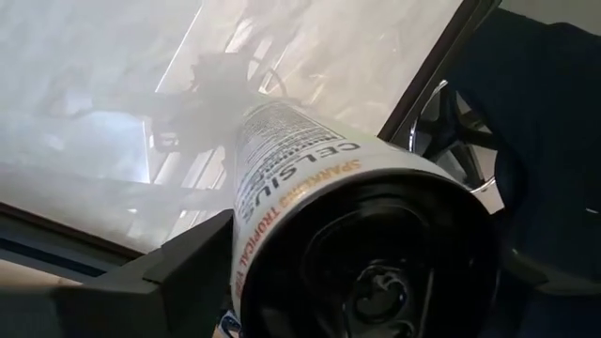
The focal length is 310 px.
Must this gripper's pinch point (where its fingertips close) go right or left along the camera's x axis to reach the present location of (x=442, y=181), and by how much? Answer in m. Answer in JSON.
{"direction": "right", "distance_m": 0.021}

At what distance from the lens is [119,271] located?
6.2 centimetres

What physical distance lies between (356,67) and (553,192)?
19.74 inches

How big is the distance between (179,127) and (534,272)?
0.186m

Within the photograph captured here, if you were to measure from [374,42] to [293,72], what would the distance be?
2.35 inches

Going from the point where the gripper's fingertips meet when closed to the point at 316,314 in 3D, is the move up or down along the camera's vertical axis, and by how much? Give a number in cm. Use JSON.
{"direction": "down", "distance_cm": 1.8}

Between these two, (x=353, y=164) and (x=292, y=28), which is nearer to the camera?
(x=353, y=164)

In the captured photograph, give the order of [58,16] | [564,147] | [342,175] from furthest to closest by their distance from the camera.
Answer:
1. [564,147]
2. [58,16]
3. [342,175]

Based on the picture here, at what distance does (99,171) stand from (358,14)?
192 millimetres

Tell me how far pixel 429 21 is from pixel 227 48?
0.140m

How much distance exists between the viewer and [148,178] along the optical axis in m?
0.195

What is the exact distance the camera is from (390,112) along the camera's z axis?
0.223 metres

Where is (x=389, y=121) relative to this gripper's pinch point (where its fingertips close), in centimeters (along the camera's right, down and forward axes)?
(5.4, -5.6, 11.6)

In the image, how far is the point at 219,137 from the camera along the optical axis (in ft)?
0.652

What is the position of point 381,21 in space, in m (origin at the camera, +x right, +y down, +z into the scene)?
(0.053, -0.101, 0.203)

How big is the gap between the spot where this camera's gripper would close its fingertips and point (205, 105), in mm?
124

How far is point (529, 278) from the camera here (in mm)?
61

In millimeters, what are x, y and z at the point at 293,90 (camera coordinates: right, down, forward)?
(-6, -54, 201)

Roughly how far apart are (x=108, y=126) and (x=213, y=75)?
69mm

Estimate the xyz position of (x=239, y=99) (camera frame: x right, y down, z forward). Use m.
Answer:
(-0.040, -0.046, 0.195)

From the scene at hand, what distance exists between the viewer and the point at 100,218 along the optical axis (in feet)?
0.638

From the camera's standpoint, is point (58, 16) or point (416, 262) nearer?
point (416, 262)

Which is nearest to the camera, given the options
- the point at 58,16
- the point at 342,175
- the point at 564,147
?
the point at 342,175

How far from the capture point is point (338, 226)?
0.073m

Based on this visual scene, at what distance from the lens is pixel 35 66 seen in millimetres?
163

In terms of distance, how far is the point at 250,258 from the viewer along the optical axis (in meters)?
0.067
